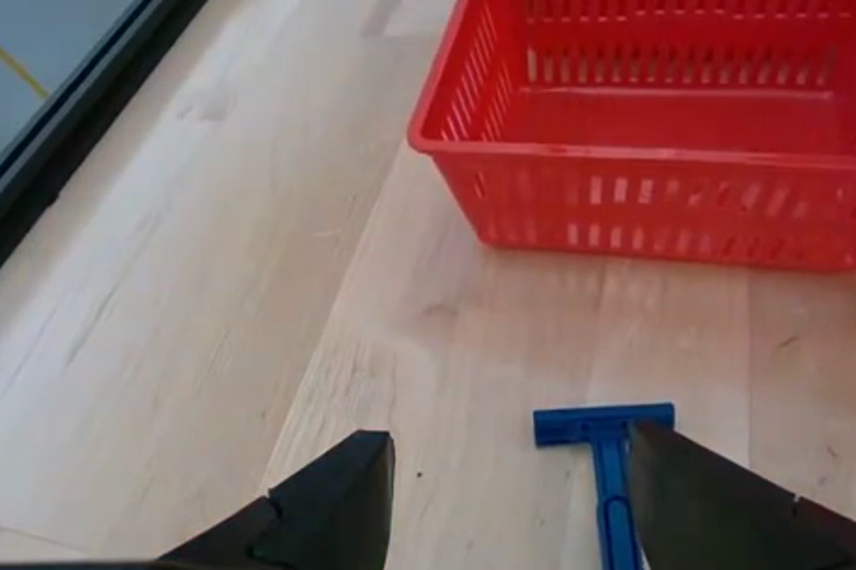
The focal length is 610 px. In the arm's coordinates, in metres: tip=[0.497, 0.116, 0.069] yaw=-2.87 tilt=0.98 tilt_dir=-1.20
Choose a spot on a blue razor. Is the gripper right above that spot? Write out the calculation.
Blue razor: at (607, 498)
Spot straight below the gripper: (528, 551)
Error right in the picture: about 0.022 m
Error up in the picture: about 0.013 m
Picture right, in the arm's axes = (cos(yaw), sin(yaw)) = (cos(-2.87), sin(-2.87)) = (-0.963, -0.268)
Picture up, in the arm's axes = (-sin(yaw), cos(yaw)) = (0.268, -0.963)
Move = error right * picture right + error up * picture up = 0.022 * (-0.963, -0.268) + 0.013 * (0.268, -0.963) = (-0.018, -0.018) m
Goal = tip + move = (0.497, 0.116) + (-0.018, -0.018) = (0.479, 0.098) m
Length of the move = sqrt((-0.018)^2 + (-0.018)^2) = 0.025 m
Lined up (within 0.02 m)? 0.025 >= 0.02, so no
